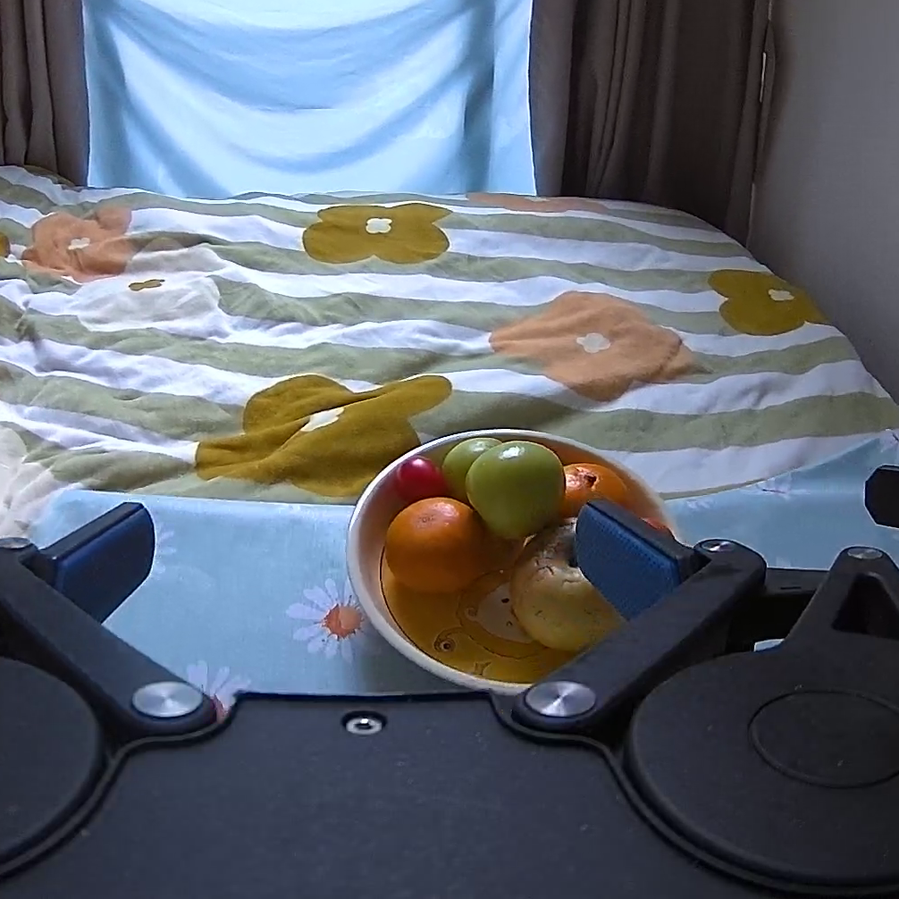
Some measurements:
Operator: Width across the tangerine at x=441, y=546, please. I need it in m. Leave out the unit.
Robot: 0.058
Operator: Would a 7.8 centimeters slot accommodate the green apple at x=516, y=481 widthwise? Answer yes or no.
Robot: Yes
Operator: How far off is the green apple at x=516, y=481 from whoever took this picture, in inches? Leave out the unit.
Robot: 13.7
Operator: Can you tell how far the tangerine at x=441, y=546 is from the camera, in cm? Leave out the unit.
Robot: 35.4
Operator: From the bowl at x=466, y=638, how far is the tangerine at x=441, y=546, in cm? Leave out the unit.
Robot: 5.6
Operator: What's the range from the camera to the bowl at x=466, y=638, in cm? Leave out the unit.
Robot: 34.7
